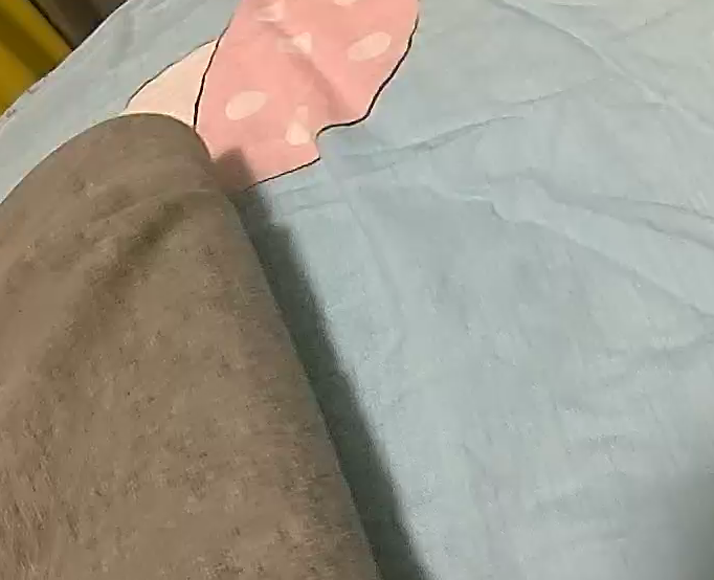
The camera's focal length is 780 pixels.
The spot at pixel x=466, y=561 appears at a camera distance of 0.158 metres.
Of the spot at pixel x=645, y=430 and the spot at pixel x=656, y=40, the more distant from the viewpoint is the spot at pixel x=656, y=40.
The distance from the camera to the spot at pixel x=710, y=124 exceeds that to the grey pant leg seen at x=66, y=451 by 0.024 metres.
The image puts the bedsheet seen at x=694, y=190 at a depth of 0.180 metres.
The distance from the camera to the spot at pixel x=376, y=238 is 0.213 metres.
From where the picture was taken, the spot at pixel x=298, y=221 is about 0.230 metres away.
